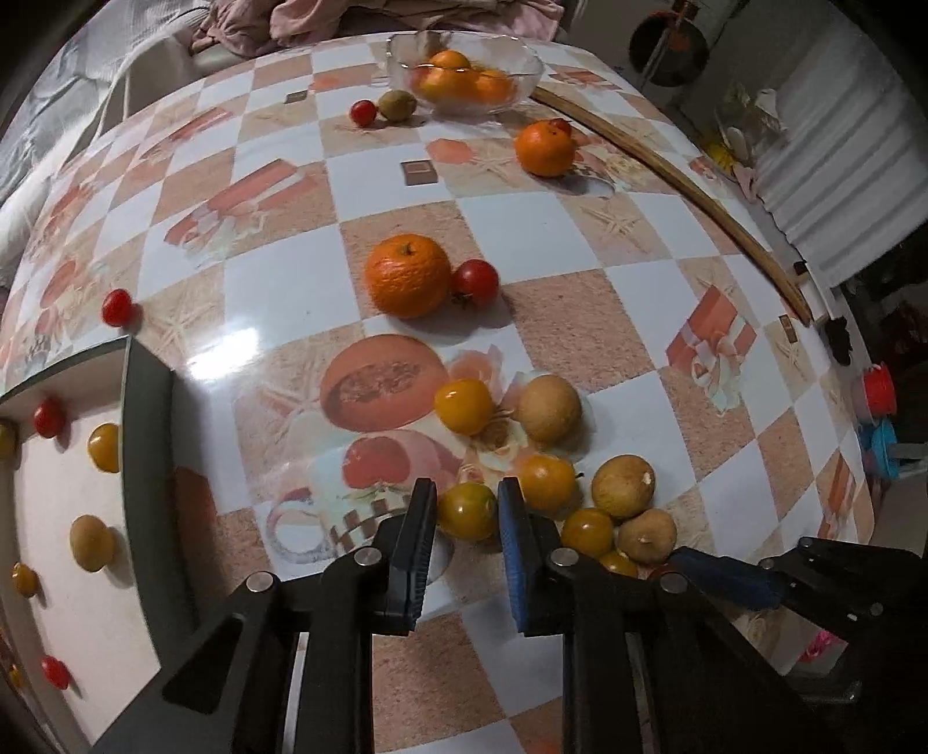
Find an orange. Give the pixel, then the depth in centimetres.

(409, 276), 13 centimeters

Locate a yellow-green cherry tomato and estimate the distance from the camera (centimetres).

(467, 511), 11 centimeters

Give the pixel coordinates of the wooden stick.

(685, 186)

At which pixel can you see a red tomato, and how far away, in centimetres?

(476, 282), 14 centimeters

